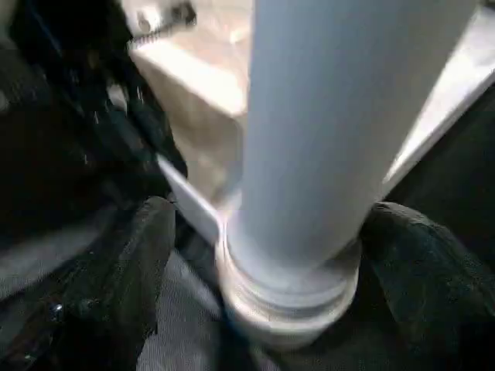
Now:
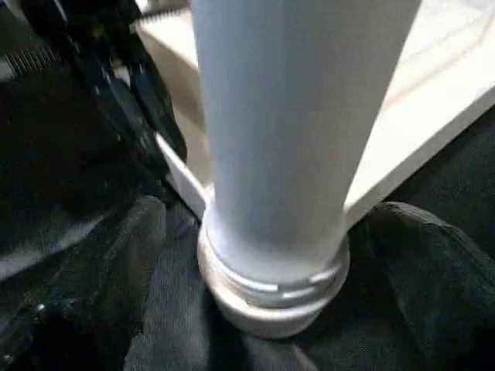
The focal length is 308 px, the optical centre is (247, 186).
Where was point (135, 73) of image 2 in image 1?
[132, 98]
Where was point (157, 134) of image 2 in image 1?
[157, 155]
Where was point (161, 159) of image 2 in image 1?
[163, 179]
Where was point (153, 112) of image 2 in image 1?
[152, 133]
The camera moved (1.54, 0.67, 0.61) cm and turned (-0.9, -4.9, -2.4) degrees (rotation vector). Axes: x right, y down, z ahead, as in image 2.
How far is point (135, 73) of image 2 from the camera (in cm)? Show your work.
Match in image 1: (132, 98)
Lens distortion: small
With the camera's turn undone = (132, 98) rotated by (0.9, 4.9, 2.4) degrees = (164, 91)
Parallax in x = 164 - 135 = 29 px
Pixels from centre = 164 - 247 = -83 px
Depth = (focal length · move right - pixels from centre · move ahead) / parallax = (308 · 1.54 - (-83) · 0.61) / 29 = (474.32 - (-50.63)) / 29 = 524.95 / 29 = 18.1 cm
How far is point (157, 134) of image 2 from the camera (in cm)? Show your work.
Match in image 1: (157, 155)
Lens distortion: small
With the camera's turn undone = (157, 155) rotated by (0.9, 4.9, 2.4) degrees = (186, 148)
Parallax in x = 186 - 157 = 29 px
Pixels from centre = 186 - 247 = -61 px
Depth = (focal length · move right - pixels from centre · move ahead) / parallax = (308 · 1.54 - (-61) · 0.61) / 29 = (474.32 - (-37.21)) / 29 = 511.53 / 29 = 17.6 cm
